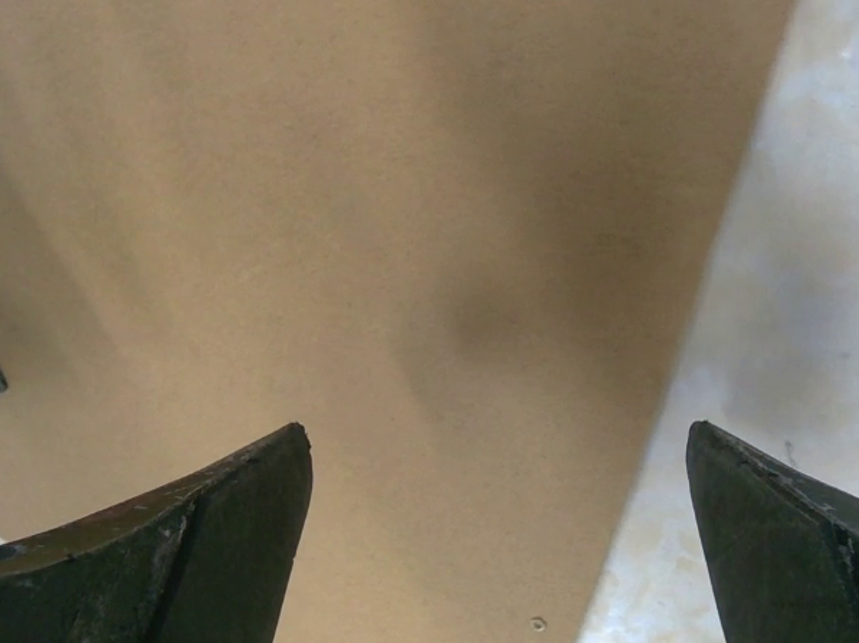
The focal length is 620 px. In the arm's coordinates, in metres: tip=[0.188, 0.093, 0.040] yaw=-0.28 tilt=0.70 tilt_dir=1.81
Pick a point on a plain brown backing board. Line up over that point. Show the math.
Plain brown backing board: at (343, 216)
Where the gripper would land: (537, 399)
Gap right in the image ≈ -0.059 m
Gap up in the image ≈ 0.049 m
Image right, in the arm's axes = (cos(yaw), sin(yaw)) = (cos(-0.28), sin(-0.28)) = (0.961, -0.276)
Image up, in the arm's axes = (-sin(yaw), cos(yaw)) = (0.276, 0.961)
Move = gap right · image right + gap up · image up = -0.059 · (0.961, -0.276) + 0.049 · (0.276, 0.961) = (-0.043, 0.063) m
Goal = tip + move = (0.188, 0.093) + (-0.043, 0.063) = (0.145, 0.156) m
Distance to move = √((-0.043)² + 0.063²) = 0.076 m
Lined up to begin with (within 0.02 m)? 0.076 ≥ 0.02, so no
